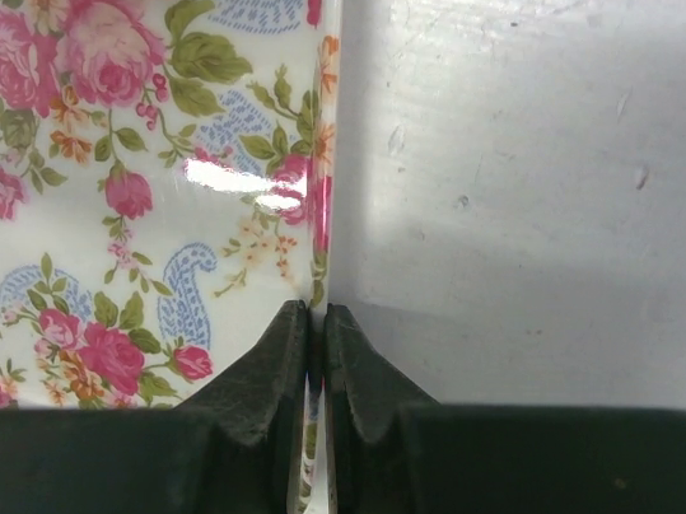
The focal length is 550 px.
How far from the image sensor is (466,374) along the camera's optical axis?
0.484 ft

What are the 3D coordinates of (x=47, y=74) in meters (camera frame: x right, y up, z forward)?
(-0.086, 0.053, 0.156)

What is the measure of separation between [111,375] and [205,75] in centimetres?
10.9

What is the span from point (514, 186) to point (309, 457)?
0.325 feet

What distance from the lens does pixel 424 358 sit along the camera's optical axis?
15.0cm

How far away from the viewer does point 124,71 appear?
5.81 inches

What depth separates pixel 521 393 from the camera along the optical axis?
144 mm

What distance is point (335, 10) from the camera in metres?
0.127

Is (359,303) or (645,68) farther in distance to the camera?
(359,303)

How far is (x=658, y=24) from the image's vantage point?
0.111 m

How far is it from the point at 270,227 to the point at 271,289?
1.9 centimetres

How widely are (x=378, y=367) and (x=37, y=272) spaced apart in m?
0.138

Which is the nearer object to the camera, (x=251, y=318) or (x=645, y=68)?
(x=645, y=68)

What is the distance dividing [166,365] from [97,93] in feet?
0.283

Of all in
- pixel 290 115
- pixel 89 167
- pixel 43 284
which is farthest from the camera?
pixel 43 284

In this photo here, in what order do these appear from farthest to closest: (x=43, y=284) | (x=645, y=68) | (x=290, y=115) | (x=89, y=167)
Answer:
(x=43, y=284) > (x=89, y=167) > (x=290, y=115) > (x=645, y=68)

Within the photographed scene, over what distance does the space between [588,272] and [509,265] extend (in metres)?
0.018

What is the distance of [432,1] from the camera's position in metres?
0.123

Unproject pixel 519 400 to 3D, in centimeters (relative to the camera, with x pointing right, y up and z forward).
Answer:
(4.6, -3.7, 14.5)

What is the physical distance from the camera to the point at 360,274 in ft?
0.486

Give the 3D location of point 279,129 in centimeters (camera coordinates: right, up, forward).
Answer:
(-1.6, 3.2, 13.9)

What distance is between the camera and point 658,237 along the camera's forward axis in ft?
0.404

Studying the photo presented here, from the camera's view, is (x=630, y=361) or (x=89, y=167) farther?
(x=89, y=167)
